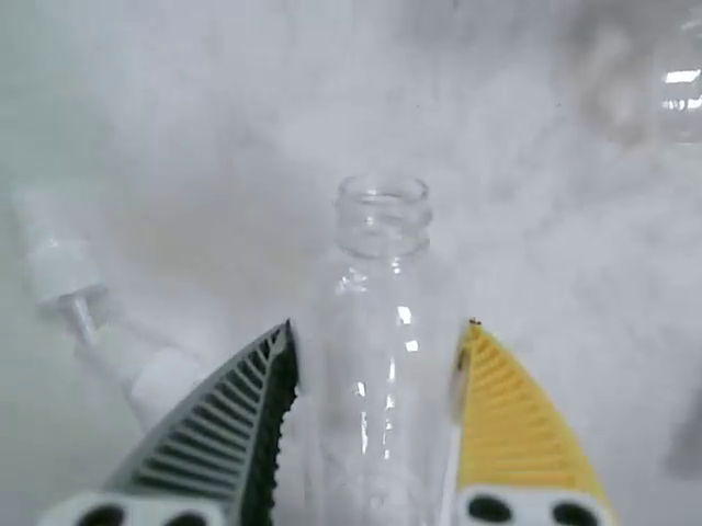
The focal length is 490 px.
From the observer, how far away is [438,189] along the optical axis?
0.171 meters

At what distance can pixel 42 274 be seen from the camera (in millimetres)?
188

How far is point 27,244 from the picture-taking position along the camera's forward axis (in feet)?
0.611

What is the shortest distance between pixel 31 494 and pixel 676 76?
0.289m

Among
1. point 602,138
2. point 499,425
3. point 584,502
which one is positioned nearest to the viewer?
point 584,502

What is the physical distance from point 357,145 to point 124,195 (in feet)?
0.284

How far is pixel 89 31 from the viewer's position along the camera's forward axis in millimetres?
171

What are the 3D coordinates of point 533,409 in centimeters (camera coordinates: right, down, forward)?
(3.5, 2.8, 9.7)

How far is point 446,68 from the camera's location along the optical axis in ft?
0.539

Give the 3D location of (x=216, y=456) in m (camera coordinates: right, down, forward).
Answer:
(-0.024, 0.033, 0.087)

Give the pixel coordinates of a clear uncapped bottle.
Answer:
(382,220)

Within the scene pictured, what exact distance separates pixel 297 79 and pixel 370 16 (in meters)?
0.031

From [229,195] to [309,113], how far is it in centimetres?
4.1

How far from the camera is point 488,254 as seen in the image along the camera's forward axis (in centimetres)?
17.3

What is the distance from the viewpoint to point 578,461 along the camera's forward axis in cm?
8.5

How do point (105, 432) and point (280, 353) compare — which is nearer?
point (280, 353)

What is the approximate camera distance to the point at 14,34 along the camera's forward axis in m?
0.174

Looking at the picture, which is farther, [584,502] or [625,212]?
[625,212]
